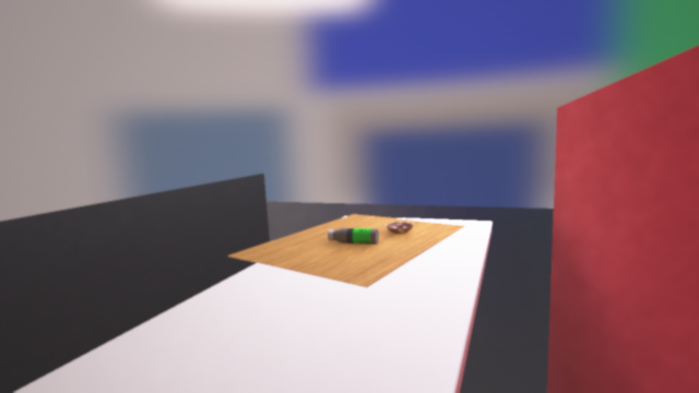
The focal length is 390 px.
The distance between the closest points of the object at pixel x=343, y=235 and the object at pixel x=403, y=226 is 0.071 m.
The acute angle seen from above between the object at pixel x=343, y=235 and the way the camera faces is 74°.
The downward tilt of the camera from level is 9°.
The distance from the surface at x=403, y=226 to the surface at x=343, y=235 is 0.222 m.
